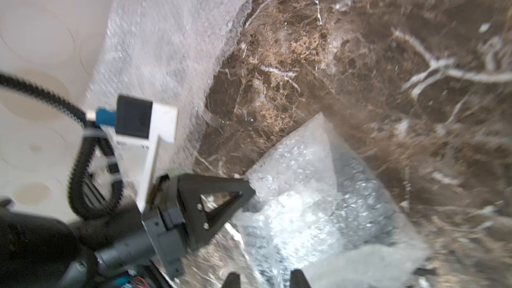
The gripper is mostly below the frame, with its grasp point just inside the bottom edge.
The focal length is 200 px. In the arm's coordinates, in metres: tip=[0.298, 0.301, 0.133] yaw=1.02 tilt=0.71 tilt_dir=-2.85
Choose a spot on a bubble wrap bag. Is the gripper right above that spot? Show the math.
Bubble wrap bag: at (322, 221)
Going straight down, the gripper lands at: (332, 221)
Gap right in the image ≈ -0.010 m
Gap up in the image ≈ -0.001 m
Image right, in the arm's axes = (cos(yaw), sin(yaw)) = (cos(1.02), sin(1.02)) = (0.523, 0.852)
Image up, in the arm's axes = (-sin(yaw), cos(yaw)) = (-0.852, 0.523)
Move = gap right * image right + gap up * image up = -0.010 * (0.523, 0.852) + (-0.001) * (-0.852, 0.523) = (-0.004, -0.009) m
Goal = tip + move = (0.298, 0.301) + (-0.004, -0.009) = (0.294, 0.292) m
Length of the move = sqrt((-0.004)^2 + (-0.009)^2) = 0.010 m
Lined up (within 0.02 m)? 0.010 < 0.02, so yes
